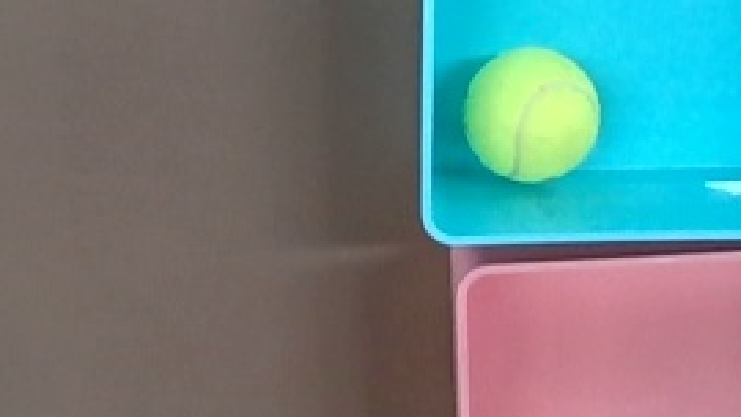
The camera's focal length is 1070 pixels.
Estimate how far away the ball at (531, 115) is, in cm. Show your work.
True span ≈ 6.4 cm
Opposite edges: (462, 115), (599, 115)
Span in the image = 599 − 462 = 137 px
Depth = focal length × true span ÷ span in the image = 1070 × 6.4 ÷ 137 = 50.0 cm
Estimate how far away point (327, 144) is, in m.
0.57
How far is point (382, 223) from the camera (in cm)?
57.4
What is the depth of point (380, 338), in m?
0.59
